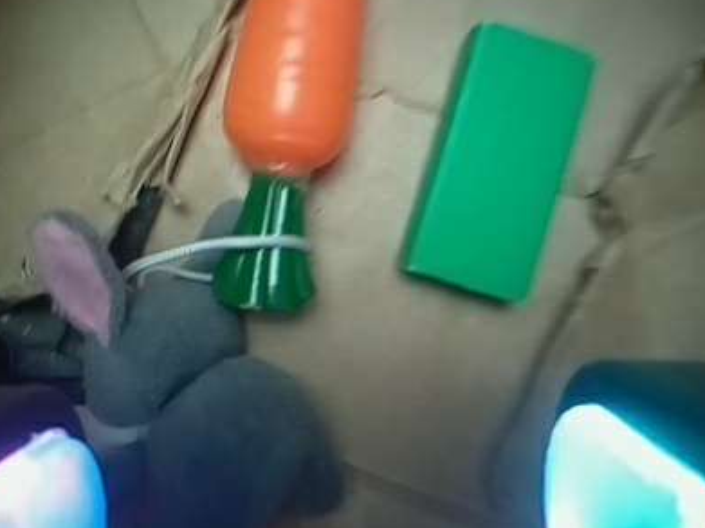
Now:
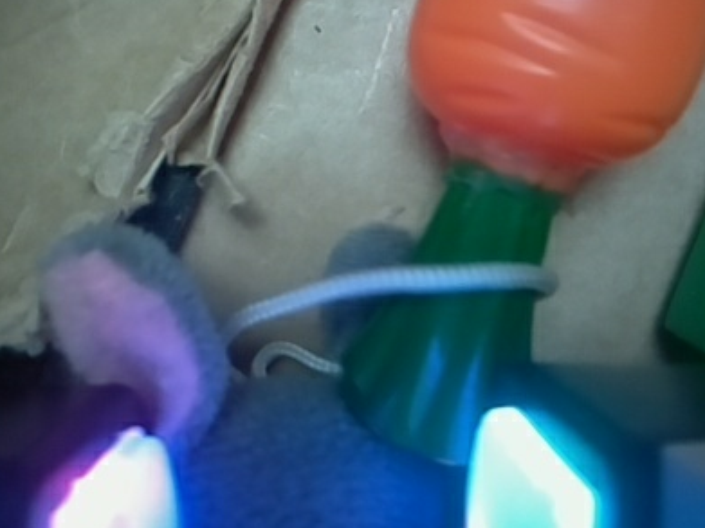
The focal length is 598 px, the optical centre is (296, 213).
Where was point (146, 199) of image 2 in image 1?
[135, 204]
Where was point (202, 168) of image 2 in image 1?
[160, 187]
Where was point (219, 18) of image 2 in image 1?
[168, 115]
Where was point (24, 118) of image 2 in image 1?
[66, 164]
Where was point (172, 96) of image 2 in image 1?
[146, 153]
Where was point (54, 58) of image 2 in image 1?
[82, 132]
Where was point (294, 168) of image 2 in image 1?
[208, 186]
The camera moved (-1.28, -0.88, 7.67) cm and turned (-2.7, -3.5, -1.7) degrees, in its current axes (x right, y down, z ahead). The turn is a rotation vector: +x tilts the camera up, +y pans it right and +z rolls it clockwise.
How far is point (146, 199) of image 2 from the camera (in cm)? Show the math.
Same point in image 1: (135, 204)
Lens distortion: small
Corrected for the turn = (135, 204) rotated by (2.7, 3.5, 1.7) degrees = (174, 172)
Parallax in x = 174 - 146 = 28 px
Pixels from centre = 174 - 296 = -122 px
Depth = (focal length * move right - pixels from centre * move ahead) / parallax = (598 * (-1.28) - (-122) * 7.67) / 28 = (-765.44 - (-935.74)) / 28 = 170.3 / 28 = 6.1 cm
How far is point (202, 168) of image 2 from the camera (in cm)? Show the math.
Same point in image 1: (160, 187)
Lens distortion: small
Corrected for the turn = (160, 187) rotated by (2.7, 3.5, 1.7) degrees = (199, 156)
Parallax in y = 156 - 168 = -12 px
Pixels from centre = 156 - 213 = -57 px
Depth = (focal length * move down - pixels from centre * move ahead) / parallax = (598 * (-0.88) - (-57) * 7.67) / (-12) = (-526.24 - (-437.19)) / (-12) = -89.05 / (-12) = 7.4 cm
